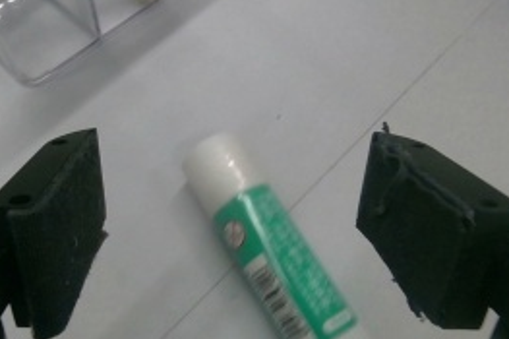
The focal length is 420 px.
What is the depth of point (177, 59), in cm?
20.4
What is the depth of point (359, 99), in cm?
20.0
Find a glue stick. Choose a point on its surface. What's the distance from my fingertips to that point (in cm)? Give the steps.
Where the fingertips would meet: pixel (223, 181), depth ~ 10.8 cm
Glue stick: pixel (283, 262), depth ~ 13.9 cm
Ahead = object depth - fingertip depth = 13.9 - 10.8 = 3.1 cm
Right of the fingertips ~ 2.1 cm
Down from the fingertips ~ 2.5 cm
Straight-line distance = sqrt(ahead**2 + right**2 + down**2) = sqrt(3.1**2 + 2.1**2 + 2.5**2) = 4.5 cm
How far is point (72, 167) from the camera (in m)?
0.087
